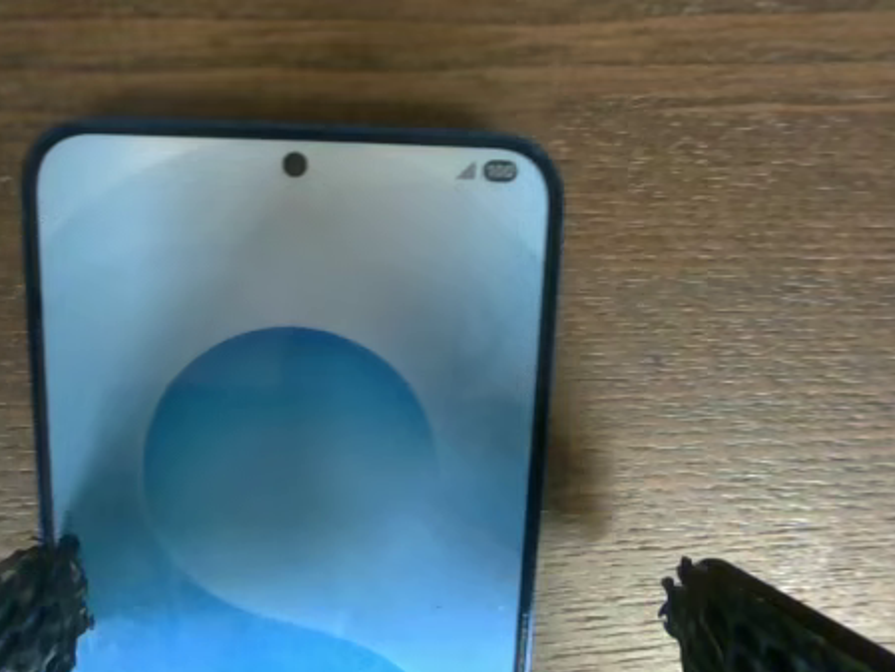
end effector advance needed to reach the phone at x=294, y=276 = 2.0 cm
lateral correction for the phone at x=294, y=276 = left
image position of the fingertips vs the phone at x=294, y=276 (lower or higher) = lower
